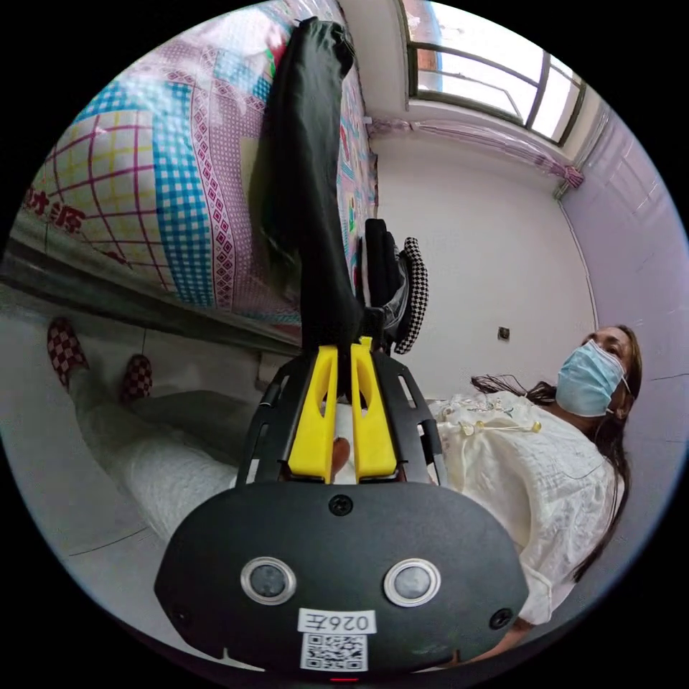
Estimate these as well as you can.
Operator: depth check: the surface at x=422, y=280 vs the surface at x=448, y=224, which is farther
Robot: surface at x=448, y=224
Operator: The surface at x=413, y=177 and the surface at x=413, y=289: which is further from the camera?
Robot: surface at x=413, y=177
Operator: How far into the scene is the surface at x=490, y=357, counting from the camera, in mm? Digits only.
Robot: 1143
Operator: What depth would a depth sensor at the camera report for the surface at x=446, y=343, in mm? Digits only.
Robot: 1209
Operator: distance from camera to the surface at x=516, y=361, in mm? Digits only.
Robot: 1104
